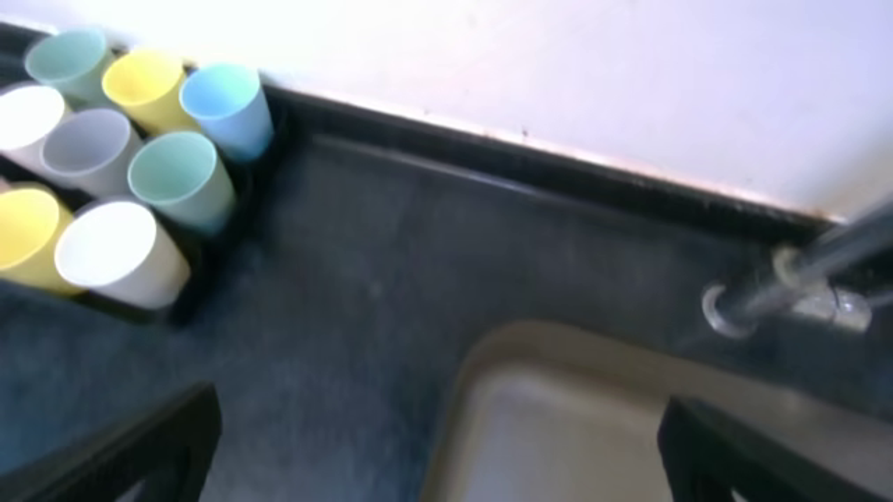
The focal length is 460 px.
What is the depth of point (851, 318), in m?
0.422
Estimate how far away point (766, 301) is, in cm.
37.7
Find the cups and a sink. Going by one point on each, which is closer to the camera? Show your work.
Cups: pixel (179, 173), depth ≈ 42.0 cm
Sink: pixel (586, 420), depth ≈ 37.9 cm
Comparison: 37.9 < 42.0
Answer: sink
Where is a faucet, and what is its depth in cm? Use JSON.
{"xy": [796, 280], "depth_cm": 34.4}
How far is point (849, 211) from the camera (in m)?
0.433
